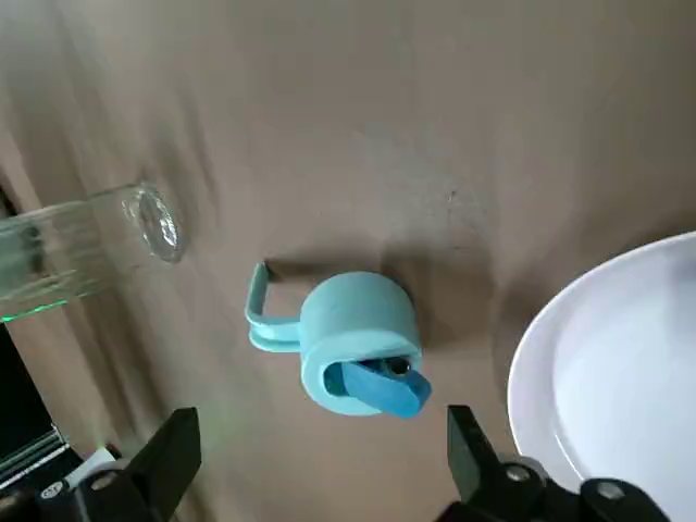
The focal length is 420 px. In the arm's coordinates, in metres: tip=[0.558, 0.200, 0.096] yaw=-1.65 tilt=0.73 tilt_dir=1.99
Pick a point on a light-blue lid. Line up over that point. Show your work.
Light-blue lid: at (355, 344)
Going straight down, the gripper lands at: (402, 341)
Error right in the picture ≈ -0.017 m
Error up in the picture ≈ 0.000 m
Picture right, in the arm's axes = (cos(yaw), sin(yaw)) = (cos(-1.65), sin(-1.65)) = (-0.079, -0.997)
Picture up, in the arm's axes = (-sin(yaw), cos(yaw)) = (0.997, -0.079)
Move = error right × picture right + error up × picture up = -0.017 × (-0.079, -0.997) + 0.000 × (0.997, -0.079) = (0.001, 0.017) m
New position = tip + move = (0.558, 0.200) + (0.001, 0.017) = (0.559, 0.217) m
Distance to move = √(0.001² + 0.017²) = 0.017 m
Lined up before the move (within 0.02 m)? 0.017 < 0.02, so yes
